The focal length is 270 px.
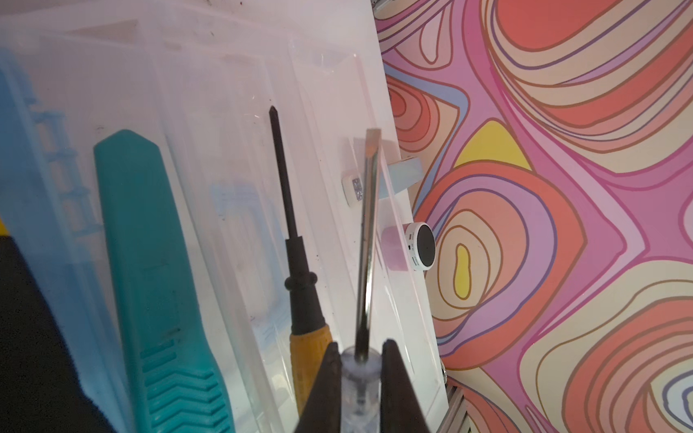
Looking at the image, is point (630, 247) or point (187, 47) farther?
point (630, 247)

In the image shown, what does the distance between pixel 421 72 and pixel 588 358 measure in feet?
1.640

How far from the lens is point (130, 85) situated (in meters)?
0.196

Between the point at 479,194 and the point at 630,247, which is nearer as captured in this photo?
the point at 630,247

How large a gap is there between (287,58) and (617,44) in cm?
41.1

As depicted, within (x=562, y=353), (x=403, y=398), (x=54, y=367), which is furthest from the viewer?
(x=562, y=353)

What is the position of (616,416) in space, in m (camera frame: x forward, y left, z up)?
(0.379, -0.376, -0.260)

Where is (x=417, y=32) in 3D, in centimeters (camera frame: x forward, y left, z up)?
(49.1, -13.3, 32.0)

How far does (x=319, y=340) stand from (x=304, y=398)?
0.94 inches

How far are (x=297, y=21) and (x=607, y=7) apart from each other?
0.392m

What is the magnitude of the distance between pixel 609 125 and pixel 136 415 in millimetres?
515

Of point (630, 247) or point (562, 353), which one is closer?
point (630, 247)

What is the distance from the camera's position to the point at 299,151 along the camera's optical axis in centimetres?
30.3

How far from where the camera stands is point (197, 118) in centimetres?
22.7

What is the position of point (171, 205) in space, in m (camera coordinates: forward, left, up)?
(0.132, 0.083, 0.005)

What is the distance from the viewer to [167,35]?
217 mm

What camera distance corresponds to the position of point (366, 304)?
0.315 feet

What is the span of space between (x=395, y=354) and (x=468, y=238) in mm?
442

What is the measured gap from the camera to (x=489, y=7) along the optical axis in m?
0.409

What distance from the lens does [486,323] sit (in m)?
0.480

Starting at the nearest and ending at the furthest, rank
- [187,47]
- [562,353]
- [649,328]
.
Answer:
[187,47]
[649,328]
[562,353]

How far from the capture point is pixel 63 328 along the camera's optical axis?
0.103m

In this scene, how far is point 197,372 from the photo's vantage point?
0.127m
